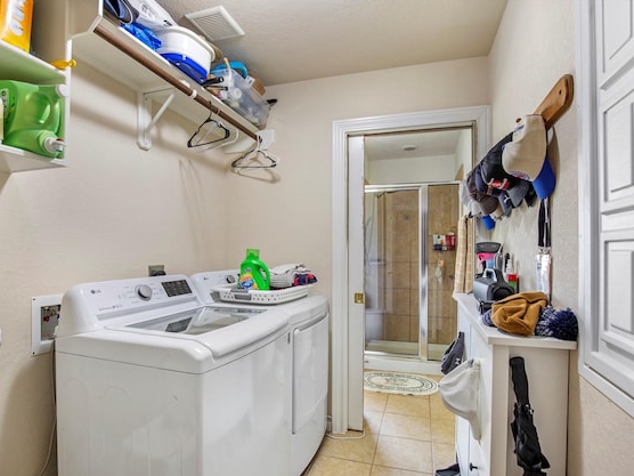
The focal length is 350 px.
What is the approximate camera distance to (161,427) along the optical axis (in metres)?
1.03

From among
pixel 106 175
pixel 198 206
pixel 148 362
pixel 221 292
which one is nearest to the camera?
pixel 148 362

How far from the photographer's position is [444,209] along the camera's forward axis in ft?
12.8

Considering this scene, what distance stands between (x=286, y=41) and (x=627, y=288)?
1.92 meters

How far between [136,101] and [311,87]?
1.18 metres

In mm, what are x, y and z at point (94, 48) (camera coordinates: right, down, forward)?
(-904, -767, 1374)

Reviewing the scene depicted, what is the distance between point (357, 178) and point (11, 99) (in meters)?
1.82

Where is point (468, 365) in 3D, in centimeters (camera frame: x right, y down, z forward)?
(53, 45, 124)

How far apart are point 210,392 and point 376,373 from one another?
2759mm

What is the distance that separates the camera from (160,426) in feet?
3.38

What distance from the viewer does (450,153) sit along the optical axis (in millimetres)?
4258

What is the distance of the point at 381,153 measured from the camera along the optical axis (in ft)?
13.9

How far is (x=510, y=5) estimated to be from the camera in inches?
64.7

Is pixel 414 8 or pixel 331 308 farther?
pixel 331 308

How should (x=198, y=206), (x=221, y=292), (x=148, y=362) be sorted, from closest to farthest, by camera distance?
(x=148, y=362), (x=221, y=292), (x=198, y=206)

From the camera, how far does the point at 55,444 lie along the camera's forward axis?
4.19 feet

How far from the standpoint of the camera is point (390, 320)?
13.4 ft

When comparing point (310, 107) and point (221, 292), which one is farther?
point (310, 107)

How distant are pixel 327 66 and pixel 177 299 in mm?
1697

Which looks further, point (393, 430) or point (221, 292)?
point (393, 430)

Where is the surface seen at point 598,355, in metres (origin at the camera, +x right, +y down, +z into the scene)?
(0.65, 0.27, 0.83)

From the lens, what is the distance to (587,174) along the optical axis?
0.88 meters

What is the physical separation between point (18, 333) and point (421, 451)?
211 cm
